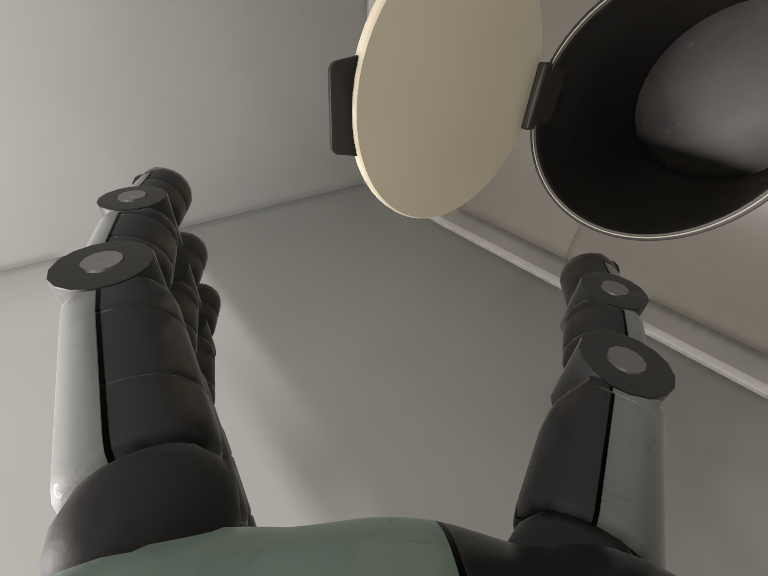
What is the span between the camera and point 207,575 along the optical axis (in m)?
0.03

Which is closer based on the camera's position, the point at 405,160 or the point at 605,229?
the point at 405,160

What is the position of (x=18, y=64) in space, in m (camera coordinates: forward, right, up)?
(0.577, -0.587, 0.359)

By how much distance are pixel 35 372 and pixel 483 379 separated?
0.65m

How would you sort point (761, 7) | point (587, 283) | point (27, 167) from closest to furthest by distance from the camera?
point (587, 283) < point (761, 7) < point (27, 167)

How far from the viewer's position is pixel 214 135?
2.663ft

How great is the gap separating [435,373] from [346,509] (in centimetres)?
22.9

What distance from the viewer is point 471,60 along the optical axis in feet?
1.12

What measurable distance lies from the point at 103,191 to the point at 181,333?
881mm

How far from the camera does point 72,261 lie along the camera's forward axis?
0.227 ft

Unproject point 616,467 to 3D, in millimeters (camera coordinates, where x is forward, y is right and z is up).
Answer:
(64, 41, -32)

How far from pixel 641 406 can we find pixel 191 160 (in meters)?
0.93

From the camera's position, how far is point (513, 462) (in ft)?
1.48

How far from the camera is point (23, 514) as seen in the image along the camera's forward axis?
1.223 ft

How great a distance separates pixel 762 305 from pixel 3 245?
1.35m

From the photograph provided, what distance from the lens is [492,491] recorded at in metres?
0.42

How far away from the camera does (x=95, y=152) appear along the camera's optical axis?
2.273 feet

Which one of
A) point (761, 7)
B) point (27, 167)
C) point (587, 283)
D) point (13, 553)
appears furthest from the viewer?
point (27, 167)

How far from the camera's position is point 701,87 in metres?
0.54

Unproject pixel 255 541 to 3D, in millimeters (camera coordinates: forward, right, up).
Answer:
(35, -13, -25)

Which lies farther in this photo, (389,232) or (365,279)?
(389,232)

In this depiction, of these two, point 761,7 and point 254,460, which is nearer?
point 254,460

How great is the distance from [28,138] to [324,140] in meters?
0.60
